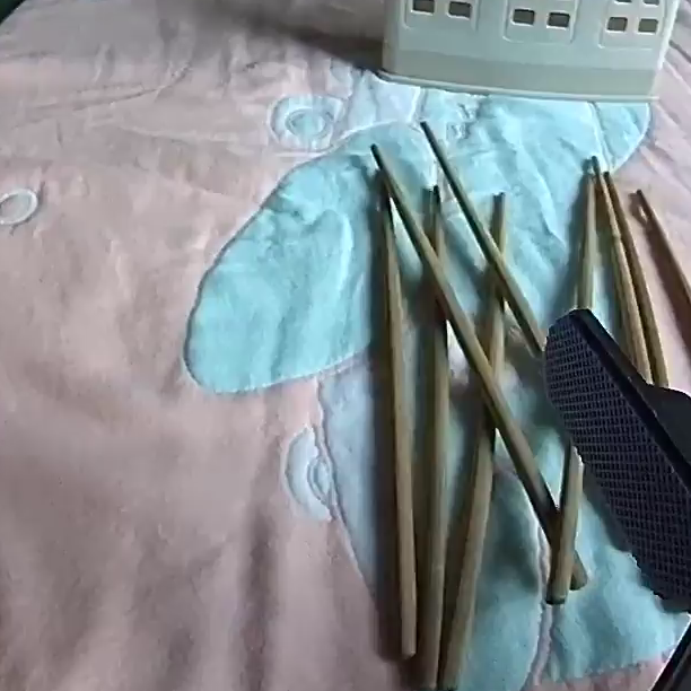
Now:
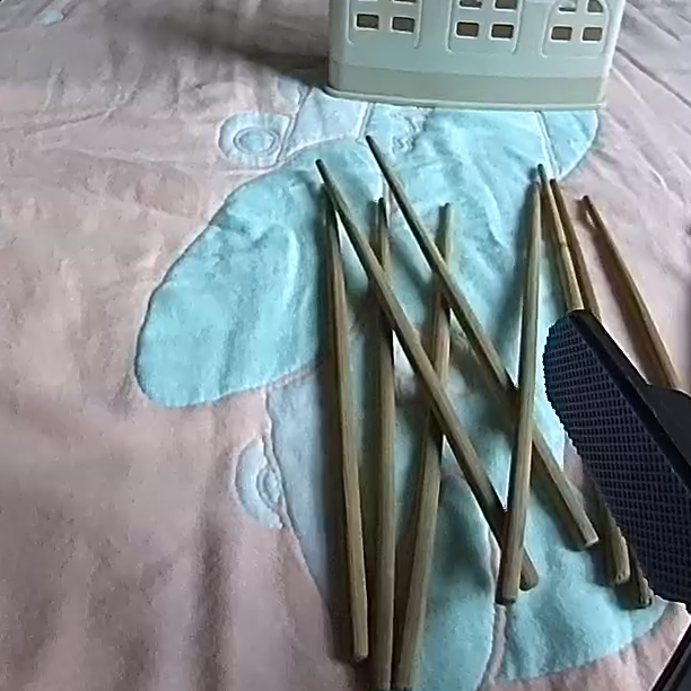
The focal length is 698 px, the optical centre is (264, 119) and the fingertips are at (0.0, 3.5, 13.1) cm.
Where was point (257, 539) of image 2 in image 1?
[307, 531]
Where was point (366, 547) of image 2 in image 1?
[416, 542]
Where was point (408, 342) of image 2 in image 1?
[462, 333]
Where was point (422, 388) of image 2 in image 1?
[476, 381]
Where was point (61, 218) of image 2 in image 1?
[111, 197]
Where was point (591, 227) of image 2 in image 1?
[644, 222]
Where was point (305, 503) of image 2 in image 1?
[356, 496]
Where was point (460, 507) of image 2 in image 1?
[510, 504]
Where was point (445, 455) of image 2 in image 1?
[498, 450]
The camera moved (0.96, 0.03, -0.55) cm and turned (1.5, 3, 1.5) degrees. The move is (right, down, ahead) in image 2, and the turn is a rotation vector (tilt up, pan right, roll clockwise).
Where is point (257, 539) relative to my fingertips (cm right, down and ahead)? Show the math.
Match in image 1: (307, 531)
Lens distortion: too large to triangulate
Depth by eye ≈ 20.4 cm
Right of the camera ≈ -0.2 cm
Down from the camera ≈ 14.1 cm
Offset = (right, down, depth) − fingertips = (-0.2, 14.1, 20.4) − (0.0, 3.5, 13.1) = (-0.2, 10.6, 7.3) cm
Between the fingers? no
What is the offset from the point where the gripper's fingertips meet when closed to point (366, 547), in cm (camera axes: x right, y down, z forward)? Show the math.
Match in image 1: (416, 542)
Lens distortion: too large to triangulate
Depth by eye ≈ 20.1 cm
Right of the camera ≈ 3.4 cm
Down from the camera ≈ 14.4 cm
Offset = (right, down, depth) − fingertips = (3.4, 14.4, 20.1) − (0.0, 3.5, 13.1) = (3.4, 10.9, 7.0) cm
Between the fingers? no
